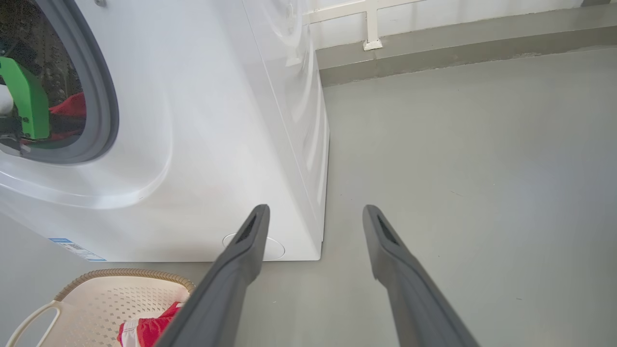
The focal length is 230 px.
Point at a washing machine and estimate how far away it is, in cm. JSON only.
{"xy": [217, 120], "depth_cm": 21.6}
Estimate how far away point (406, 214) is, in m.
0.456
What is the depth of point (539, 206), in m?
0.399
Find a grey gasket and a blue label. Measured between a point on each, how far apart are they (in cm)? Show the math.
Grey gasket: pixel (103, 96), depth ≈ 22.8 cm
Blue label: pixel (73, 248), depth ≈ 49.6 cm
Offset across the image ≈ 40.0 cm
Depth offset = 49.6 − 22.8 = 26.8 cm
Total distance = √(offset across the image² + depth offset²) = √(40.0² + 26.8²) = 48.1 cm
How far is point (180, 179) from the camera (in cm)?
28.0
